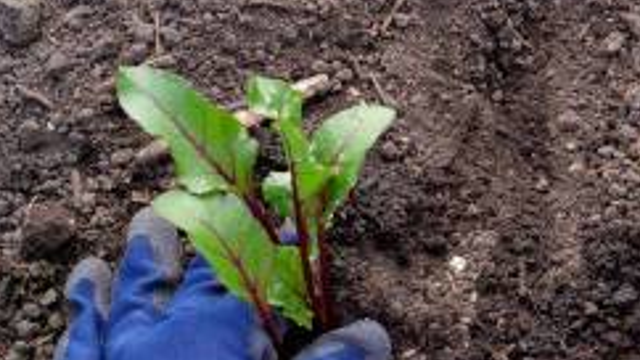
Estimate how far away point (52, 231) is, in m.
0.63
